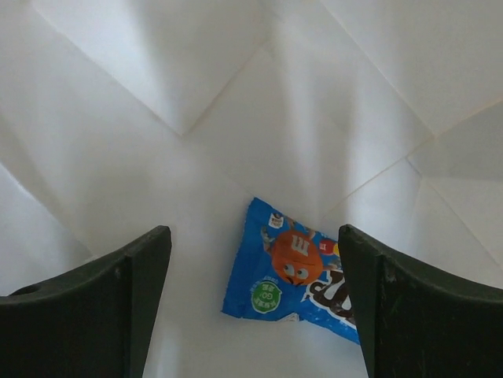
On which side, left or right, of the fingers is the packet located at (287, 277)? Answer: right
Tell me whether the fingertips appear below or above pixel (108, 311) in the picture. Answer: above
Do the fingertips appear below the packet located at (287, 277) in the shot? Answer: no
